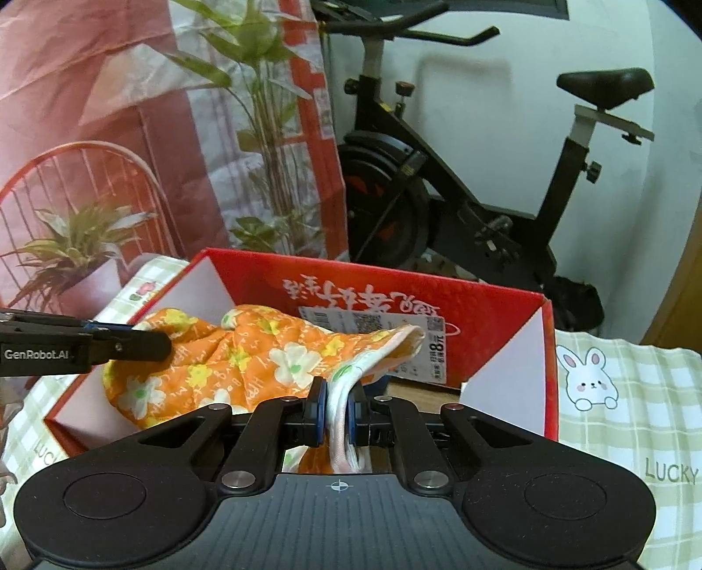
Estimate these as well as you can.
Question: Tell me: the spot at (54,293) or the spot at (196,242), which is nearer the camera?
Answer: the spot at (54,293)

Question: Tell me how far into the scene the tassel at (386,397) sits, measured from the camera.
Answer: tassel not visible

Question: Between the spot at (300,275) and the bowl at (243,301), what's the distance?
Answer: no bowl in view

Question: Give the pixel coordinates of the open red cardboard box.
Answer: (482,303)

